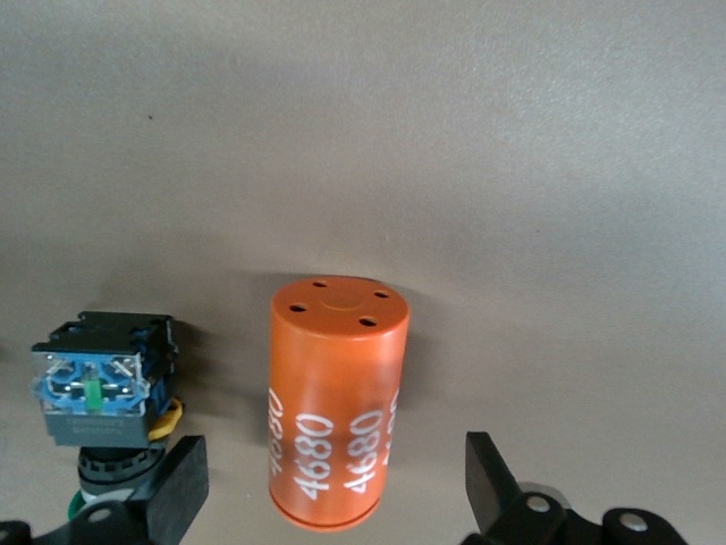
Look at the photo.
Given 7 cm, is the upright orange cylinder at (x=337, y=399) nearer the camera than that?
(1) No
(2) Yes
(1) No
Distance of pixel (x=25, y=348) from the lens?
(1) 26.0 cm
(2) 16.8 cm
(2) 16.8 cm
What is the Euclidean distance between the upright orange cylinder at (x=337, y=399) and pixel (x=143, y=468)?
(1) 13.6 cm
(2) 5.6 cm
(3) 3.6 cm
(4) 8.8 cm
(4) 8.8 cm
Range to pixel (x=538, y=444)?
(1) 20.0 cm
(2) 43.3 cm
(1) 20.0 cm
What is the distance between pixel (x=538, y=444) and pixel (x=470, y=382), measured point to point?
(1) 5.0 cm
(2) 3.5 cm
(1) 5.0 cm
